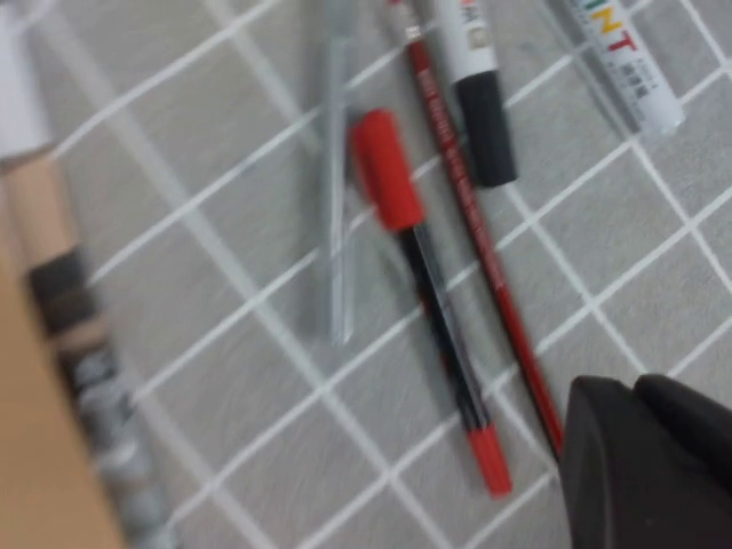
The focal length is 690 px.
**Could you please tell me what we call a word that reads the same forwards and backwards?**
A palindrome

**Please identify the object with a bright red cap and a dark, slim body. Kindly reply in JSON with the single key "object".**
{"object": "pen"}

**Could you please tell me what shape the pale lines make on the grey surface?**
A grid of squares

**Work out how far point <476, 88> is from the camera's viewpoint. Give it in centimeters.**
approx. 23.7 cm

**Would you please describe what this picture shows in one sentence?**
Several pens, markers and other slender items lie on a grey surface with white grid lines, with a dark gripper part at the lower right and a blurry brown object at the left.

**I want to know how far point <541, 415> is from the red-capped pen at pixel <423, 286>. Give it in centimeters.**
approx. 6.5 cm

